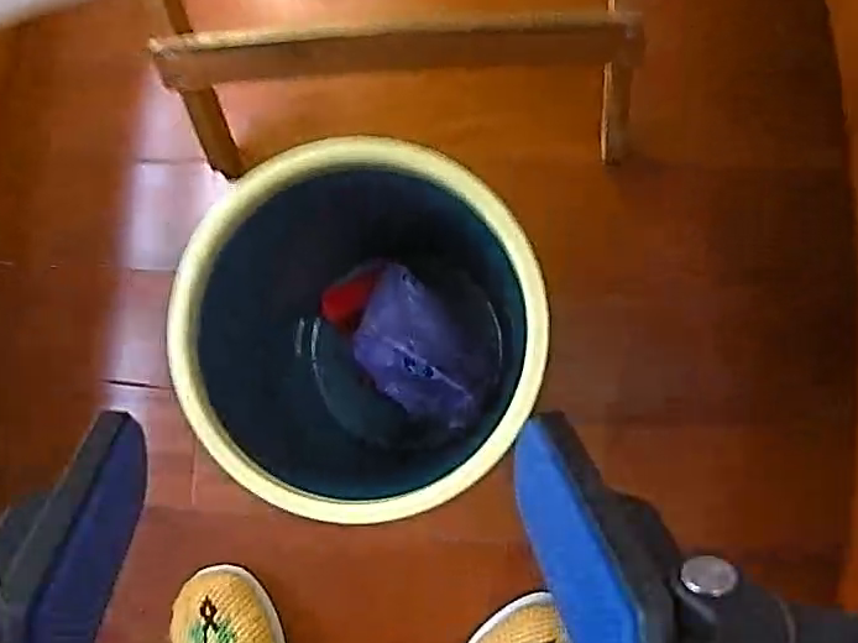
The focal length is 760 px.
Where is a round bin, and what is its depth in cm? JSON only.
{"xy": [276, 412], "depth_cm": 57.7}
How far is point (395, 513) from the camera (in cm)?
42.3
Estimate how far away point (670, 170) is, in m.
0.658
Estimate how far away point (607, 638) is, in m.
0.076
